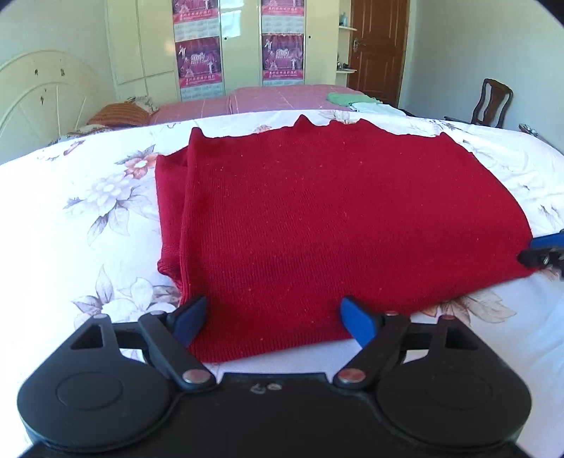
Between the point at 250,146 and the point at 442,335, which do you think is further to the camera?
the point at 250,146

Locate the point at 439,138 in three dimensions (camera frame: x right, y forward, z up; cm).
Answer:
(25.0, 31.8, 15.3)

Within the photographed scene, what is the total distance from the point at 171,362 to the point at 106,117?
1.609m

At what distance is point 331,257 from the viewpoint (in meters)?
0.164

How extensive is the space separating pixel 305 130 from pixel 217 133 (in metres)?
0.119

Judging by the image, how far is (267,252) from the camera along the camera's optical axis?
0.164m

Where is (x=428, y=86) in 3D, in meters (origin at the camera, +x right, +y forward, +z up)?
(1.875, 2.386, 1.872)

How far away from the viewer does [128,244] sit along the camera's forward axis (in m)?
0.194

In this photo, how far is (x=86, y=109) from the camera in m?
1.206

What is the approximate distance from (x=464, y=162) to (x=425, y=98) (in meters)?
3.228

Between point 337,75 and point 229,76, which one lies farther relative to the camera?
point 337,75

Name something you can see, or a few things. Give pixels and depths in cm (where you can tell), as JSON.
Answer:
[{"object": "brown door", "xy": [379, 46], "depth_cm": 233.2}, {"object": "wooden chair", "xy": [491, 102]}, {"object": "pink cover", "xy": [267, 98], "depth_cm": 141.1}, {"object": "dark red knitted garment", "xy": [335, 225], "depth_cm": 18.2}, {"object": "white floral bedsheet", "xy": [88, 211], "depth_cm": 21.8}]

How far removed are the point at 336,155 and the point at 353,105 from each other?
49.25 inches

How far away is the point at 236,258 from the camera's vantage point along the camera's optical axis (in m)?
0.160

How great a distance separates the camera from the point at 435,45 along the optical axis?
198.1 cm

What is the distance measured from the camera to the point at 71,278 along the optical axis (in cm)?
16.1

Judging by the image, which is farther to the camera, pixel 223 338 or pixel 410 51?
pixel 410 51

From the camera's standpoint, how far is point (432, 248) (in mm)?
171
